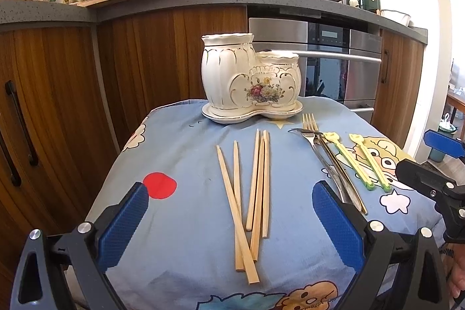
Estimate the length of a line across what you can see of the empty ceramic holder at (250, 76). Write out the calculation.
True size ≈ 16.7 cm
Edges: (201, 79), (301, 75)
Apparent size = sqrt((301 - 201)^2 + (79 - 75)^2) = 100 px
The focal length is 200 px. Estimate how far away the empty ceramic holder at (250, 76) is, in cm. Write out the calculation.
Depth = focal length * true size / apparent size = 200 * 16.7 / 100 = 33.4 cm
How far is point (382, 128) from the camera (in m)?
0.807
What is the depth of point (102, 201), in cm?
18.1
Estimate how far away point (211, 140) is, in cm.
29.5
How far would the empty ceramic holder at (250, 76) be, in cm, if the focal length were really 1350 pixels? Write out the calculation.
Depth = focal length * true size / apparent size = 1350 * 16.7 / 100 = 225.4 cm
